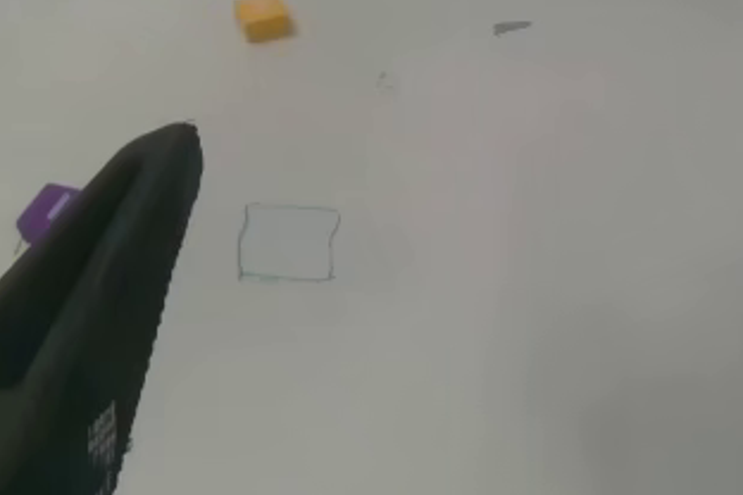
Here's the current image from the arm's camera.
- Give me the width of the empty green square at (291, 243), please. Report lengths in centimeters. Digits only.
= 4.8
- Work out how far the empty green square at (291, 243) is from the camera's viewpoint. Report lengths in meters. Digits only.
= 0.398
